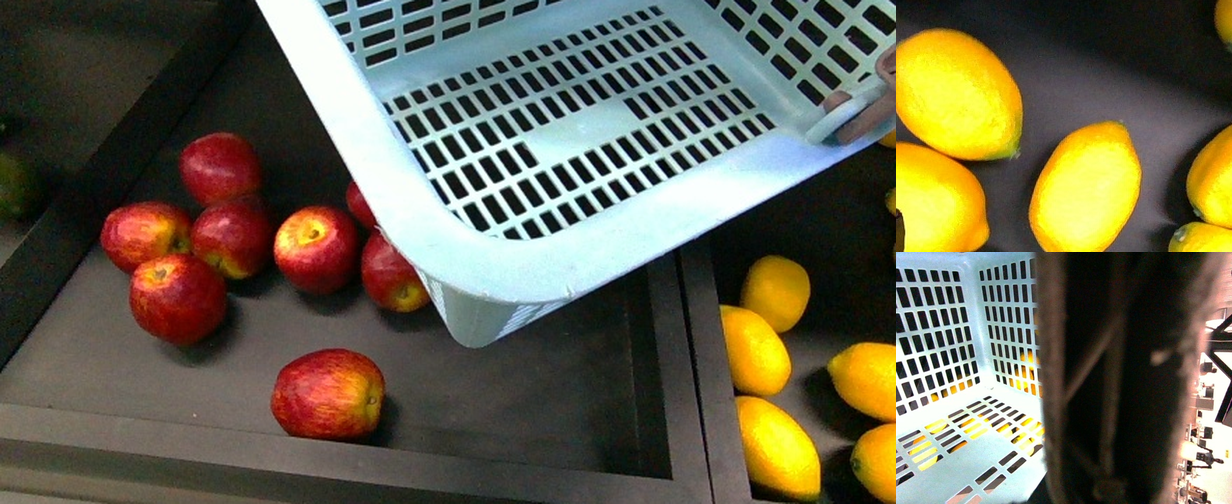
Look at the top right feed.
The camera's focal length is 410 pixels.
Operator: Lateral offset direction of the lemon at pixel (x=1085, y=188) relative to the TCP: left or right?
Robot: right
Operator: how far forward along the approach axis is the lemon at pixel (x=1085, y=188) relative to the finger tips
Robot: 3.6in
